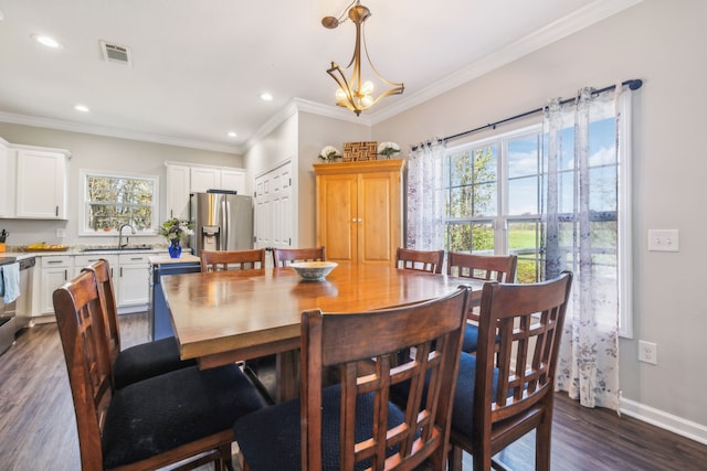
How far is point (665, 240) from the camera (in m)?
1.870
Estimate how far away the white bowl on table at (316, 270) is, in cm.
163.1
